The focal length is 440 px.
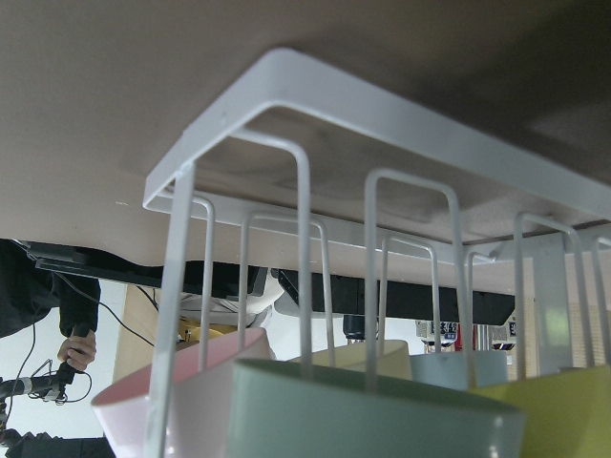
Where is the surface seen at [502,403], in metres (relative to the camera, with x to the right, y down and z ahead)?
(0.049, 0.043, 0.111)

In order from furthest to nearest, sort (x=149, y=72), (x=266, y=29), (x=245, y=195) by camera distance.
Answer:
(x=245, y=195) > (x=149, y=72) > (x=266, y=29)

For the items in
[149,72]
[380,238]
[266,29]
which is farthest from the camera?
[380,238]

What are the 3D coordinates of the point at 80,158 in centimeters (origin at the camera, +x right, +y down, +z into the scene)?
(-9.4, -3.1, 18.6)

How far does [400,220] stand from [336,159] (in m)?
0.100

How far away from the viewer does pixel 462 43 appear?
0.098 metres

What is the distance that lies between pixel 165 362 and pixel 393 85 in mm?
104

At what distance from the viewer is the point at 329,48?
0.102 m

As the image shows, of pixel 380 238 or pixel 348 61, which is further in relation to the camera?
pixel 380 238

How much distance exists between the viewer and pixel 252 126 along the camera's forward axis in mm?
142

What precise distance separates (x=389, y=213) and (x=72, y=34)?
0.572ft

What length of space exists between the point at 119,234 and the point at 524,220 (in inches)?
11.31

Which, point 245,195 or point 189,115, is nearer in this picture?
point 189,115

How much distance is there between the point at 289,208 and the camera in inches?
9.51

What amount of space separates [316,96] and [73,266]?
0.443m

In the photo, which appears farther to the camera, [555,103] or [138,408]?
[138,408]

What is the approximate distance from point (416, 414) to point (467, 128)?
82 millimetres

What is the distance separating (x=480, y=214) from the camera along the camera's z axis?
233mm

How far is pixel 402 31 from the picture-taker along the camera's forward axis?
0.095 m

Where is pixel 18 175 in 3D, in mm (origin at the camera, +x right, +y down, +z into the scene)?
(-139, -27, 214)

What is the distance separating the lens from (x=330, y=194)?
0.212m

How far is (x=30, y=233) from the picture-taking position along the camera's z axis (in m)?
0.372

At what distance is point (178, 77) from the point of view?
11.9 centimetres
